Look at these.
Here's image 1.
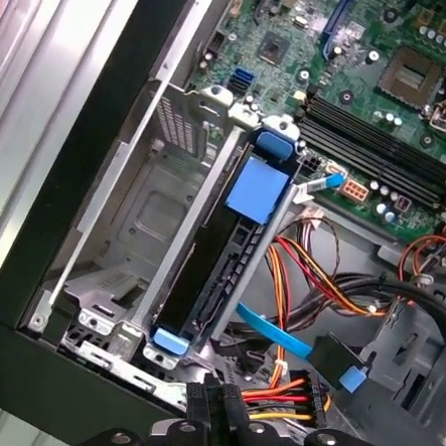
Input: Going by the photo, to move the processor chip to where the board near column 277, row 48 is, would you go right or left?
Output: left
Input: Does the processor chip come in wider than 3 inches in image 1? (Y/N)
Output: N
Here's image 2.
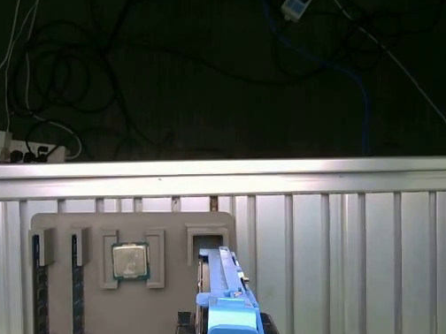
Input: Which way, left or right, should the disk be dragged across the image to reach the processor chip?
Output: left
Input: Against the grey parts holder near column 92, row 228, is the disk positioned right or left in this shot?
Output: right
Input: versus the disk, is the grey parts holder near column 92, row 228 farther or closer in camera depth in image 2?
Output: farther
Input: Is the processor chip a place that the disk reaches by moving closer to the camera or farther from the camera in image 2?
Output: farther
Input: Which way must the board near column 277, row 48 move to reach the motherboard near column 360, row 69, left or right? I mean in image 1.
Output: right
